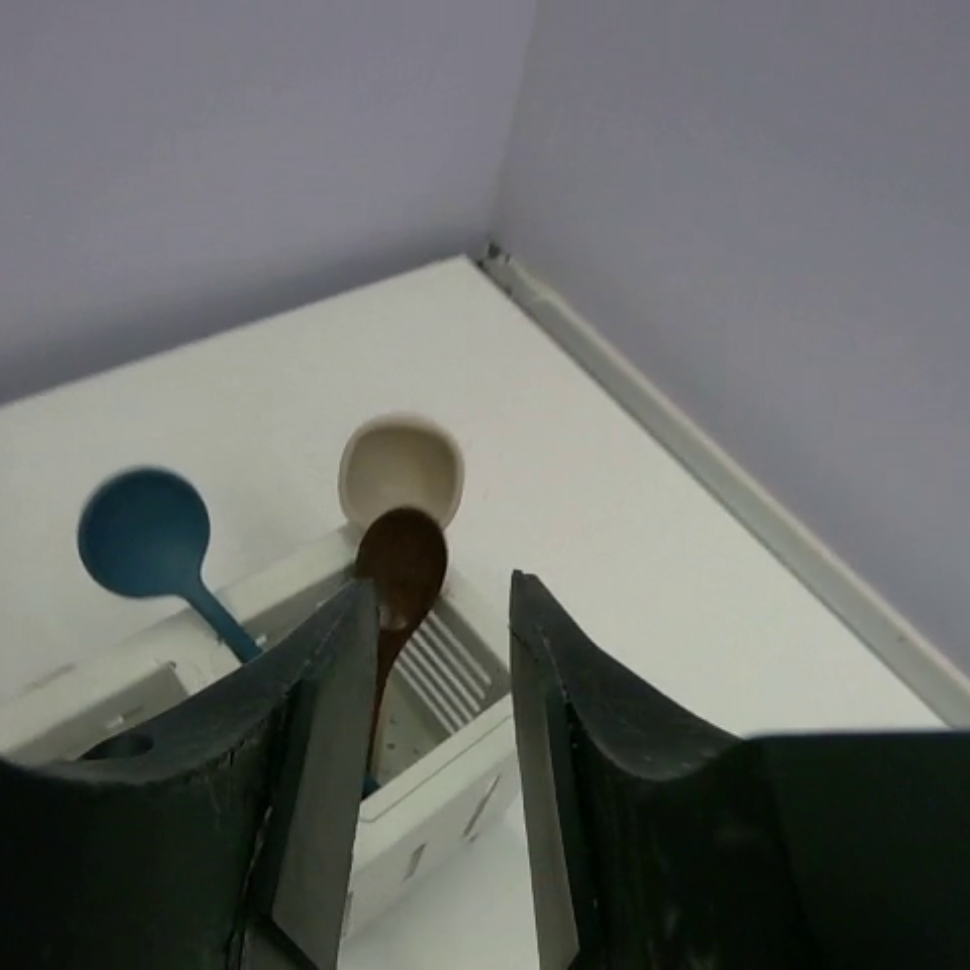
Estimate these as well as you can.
How far should you strafe to line up with the blue spoon located at (146, 524)? Left 0.096 meters.
What's the horizontal offset of the brown spoon located at (401, 556) from the tool tip in this view? Left 0.019 meters.
Give me the depth of the blue spoon located at (146, 524). 0.250 meters.
How far must the end effector move forward until its tips are level with the brown spoon located at (401, 556)? 0.083 meters.
